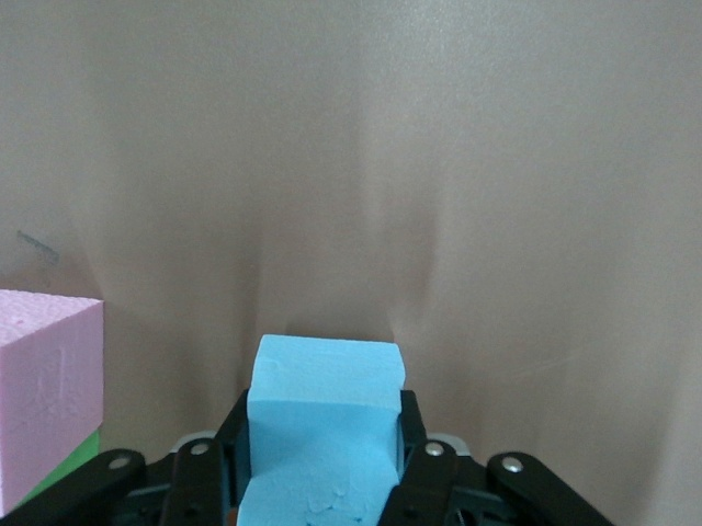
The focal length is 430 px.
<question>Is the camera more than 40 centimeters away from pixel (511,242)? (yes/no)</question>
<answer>No.</answer>
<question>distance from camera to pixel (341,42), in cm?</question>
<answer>Roughly 17.1 centimeters.</answer>
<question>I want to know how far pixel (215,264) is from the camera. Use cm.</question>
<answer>Roughly 18.8 centimeters.</answer>
